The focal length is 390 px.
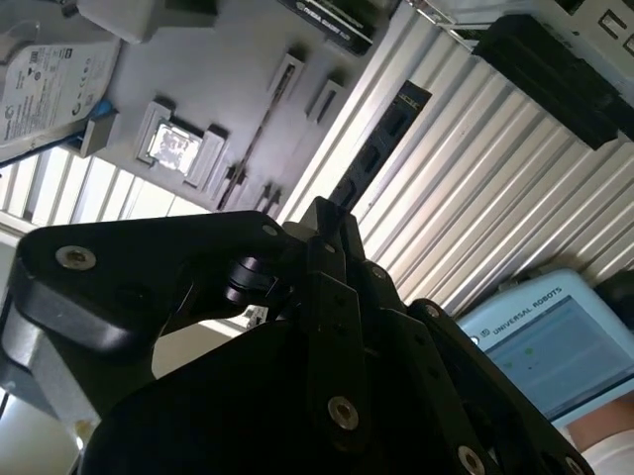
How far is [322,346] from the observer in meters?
0.074

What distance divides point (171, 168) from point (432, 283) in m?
0.282

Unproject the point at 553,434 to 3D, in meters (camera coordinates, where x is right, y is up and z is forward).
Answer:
(0.051, -0.043, 0.084)

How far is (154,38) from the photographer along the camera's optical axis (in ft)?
0.966

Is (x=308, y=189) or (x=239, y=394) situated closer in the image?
(x=239, y=394)

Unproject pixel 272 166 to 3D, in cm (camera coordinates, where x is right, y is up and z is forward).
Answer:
(-3.8, 6.2, 34.4)

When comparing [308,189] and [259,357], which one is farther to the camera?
[308,189]

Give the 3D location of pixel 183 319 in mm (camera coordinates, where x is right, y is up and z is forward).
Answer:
(-31, -19, 92)

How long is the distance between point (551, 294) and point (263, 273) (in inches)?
14.81

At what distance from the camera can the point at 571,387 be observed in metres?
0.449

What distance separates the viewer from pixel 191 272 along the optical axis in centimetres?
9.1

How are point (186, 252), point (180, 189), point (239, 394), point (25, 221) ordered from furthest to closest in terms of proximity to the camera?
point (25, 221), point (180, 189), point (186, 252), point (239, 394)

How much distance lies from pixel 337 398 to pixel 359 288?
54mm

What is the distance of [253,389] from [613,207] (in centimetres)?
43.2

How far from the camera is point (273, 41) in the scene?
29.7 cm

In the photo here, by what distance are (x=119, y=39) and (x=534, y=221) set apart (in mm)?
394

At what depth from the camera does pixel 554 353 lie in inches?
16.69

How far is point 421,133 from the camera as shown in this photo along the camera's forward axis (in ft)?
1.114

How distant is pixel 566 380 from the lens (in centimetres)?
44.3

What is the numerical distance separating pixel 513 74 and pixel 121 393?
0.209 meters

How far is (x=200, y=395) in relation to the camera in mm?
64

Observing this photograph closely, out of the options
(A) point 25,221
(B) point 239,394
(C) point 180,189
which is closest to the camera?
(B) point 239,394
